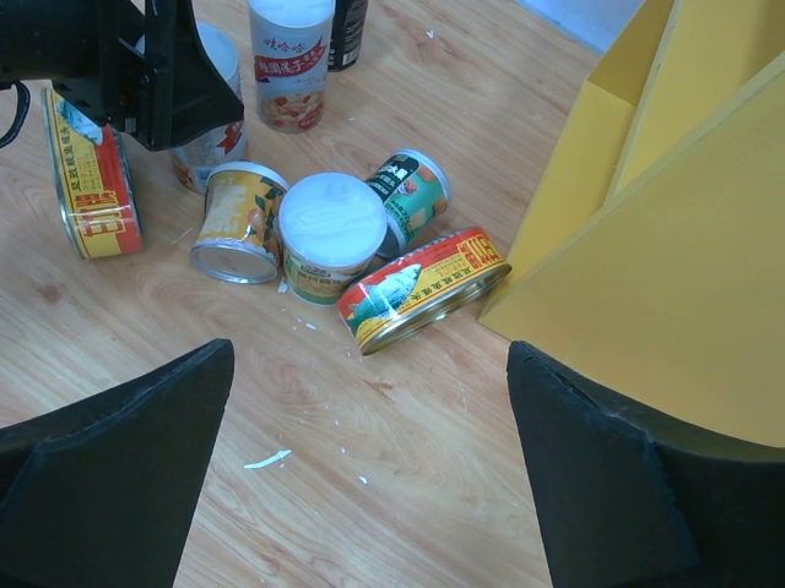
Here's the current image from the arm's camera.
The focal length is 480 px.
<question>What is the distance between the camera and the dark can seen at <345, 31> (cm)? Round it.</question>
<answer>approximately 45 cm</answer>
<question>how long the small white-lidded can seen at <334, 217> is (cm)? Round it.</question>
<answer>approximately 10 cm</answer>
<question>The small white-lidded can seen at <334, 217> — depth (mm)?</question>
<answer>approximately 333 mm</answer>
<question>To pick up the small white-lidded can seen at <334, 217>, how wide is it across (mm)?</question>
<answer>approximately 71 mm</answer>
